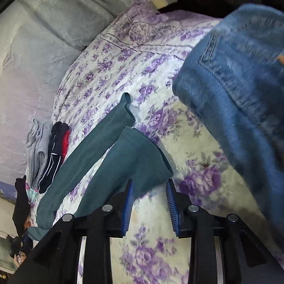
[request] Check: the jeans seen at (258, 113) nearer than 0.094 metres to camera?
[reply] yep
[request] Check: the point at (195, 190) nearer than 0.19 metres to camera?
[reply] yep
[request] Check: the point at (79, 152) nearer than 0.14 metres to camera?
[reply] nope
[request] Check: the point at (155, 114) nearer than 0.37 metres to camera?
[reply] yep
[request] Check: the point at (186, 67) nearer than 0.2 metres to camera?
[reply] yep
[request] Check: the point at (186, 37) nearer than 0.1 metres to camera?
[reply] nope
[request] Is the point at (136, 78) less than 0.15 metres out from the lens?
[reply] nope
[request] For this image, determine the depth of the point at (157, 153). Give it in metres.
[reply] 0.143 metres
